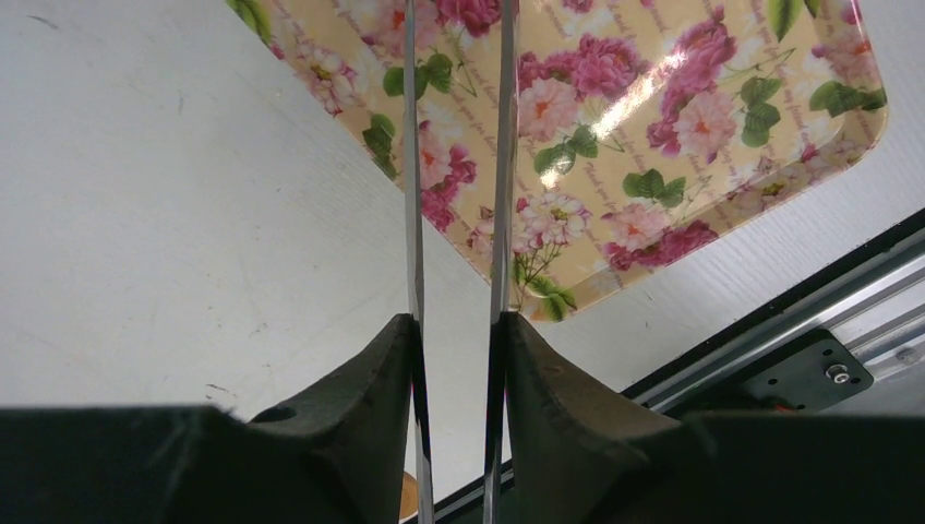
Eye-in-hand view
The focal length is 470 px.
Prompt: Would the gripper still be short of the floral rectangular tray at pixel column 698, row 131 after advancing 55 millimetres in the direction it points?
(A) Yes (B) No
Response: A

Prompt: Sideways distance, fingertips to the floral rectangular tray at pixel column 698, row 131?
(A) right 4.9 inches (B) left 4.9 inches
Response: A

